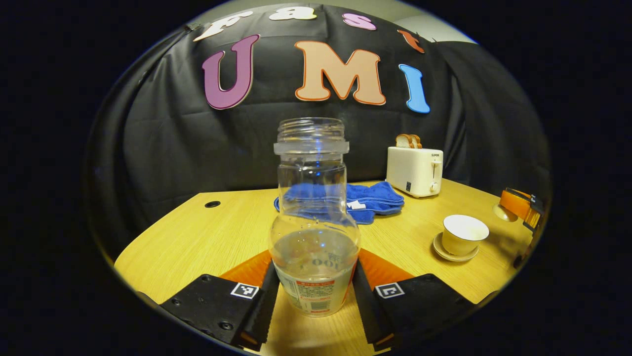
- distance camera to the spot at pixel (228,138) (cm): 46.3
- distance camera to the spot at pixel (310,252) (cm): 8.1
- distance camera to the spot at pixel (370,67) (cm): 39.7
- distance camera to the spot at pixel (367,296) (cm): 6.2
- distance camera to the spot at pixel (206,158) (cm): 48.1
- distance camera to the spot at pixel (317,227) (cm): 8.4
